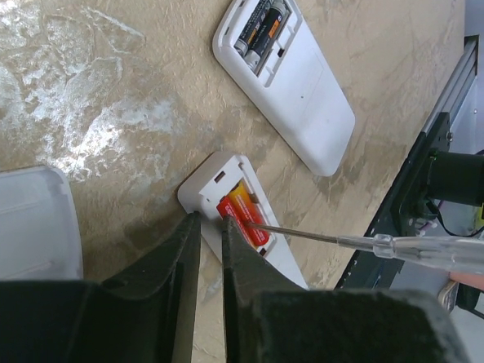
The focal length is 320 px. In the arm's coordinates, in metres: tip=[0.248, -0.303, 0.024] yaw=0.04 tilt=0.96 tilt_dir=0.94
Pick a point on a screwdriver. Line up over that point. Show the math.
Screwdriver: pixel (446, 253)
Where the gripper would land: (210, 222)
Gap right in the image ≈ 0.037 m
Gap up in the image ≈ 0.002 m
Image right, in the arm's axes = (cos(yaw), sin(yaw)) = (cos(0.04), sin(0.04)) = (0.999, 0.040)
Image up, in the arm's axes = (-sin(yaw), cos(yaw)) = (-0.040, 0.999)
Move = gap right * image right + gap up * image up = 0.037 * (0.999, 0.040) + 0.002 * (-0.040, 0.999) = (0.037, 0.003) m
New position = tip + move = (0.248, -0.303) + (0.037, 0.003) = (0.285, -0.300) m
Distance to move = sqrt(0.037^2 + 0.003^2) = 0.037 m
Already lined up (within 0.02 m)? 0.037 >= 0.02, so no
